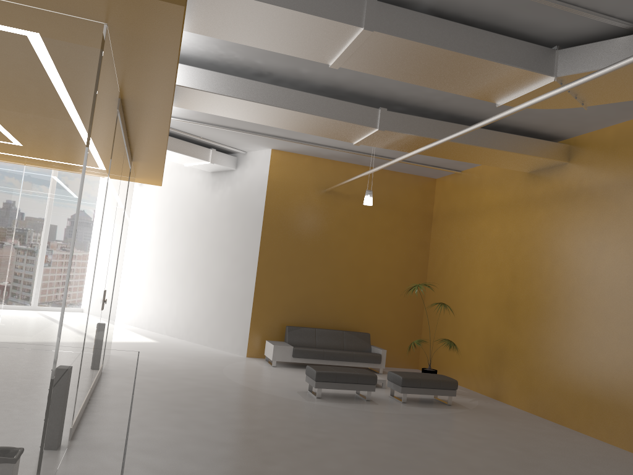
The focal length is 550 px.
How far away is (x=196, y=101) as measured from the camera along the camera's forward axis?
25.3 ft

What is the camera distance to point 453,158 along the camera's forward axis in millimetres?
9264

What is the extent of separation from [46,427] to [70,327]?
735 millimetres

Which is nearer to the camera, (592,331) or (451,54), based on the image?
(451,54)

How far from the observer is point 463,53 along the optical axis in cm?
541

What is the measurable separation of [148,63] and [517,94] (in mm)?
4126

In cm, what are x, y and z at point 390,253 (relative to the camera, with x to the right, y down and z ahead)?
(172, 38, 1264)

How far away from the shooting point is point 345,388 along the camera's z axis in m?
8.34

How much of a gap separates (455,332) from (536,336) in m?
2.49

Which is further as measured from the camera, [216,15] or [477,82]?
[477,82]

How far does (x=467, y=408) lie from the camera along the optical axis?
8.74m

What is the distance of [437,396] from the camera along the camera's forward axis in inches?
365

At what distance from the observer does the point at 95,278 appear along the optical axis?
5.44 m

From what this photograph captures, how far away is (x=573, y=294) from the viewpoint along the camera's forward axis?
27.5 feet

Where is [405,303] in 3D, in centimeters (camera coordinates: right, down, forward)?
(207, 152, 1269)

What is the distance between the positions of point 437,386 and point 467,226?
4.00 metres

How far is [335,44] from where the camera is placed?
5.53 metres

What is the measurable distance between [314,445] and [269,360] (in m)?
5.81

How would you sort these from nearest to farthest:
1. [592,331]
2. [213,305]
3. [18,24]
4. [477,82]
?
[18,24]
[477,82]
[592,331]
[213,305]

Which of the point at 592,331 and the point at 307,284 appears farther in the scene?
the point at 307,284

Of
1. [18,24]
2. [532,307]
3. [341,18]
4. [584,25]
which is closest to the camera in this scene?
[18,24]

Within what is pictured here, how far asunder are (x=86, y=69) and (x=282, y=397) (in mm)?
5623

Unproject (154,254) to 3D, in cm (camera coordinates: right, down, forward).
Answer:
(-431, 45, 1463)
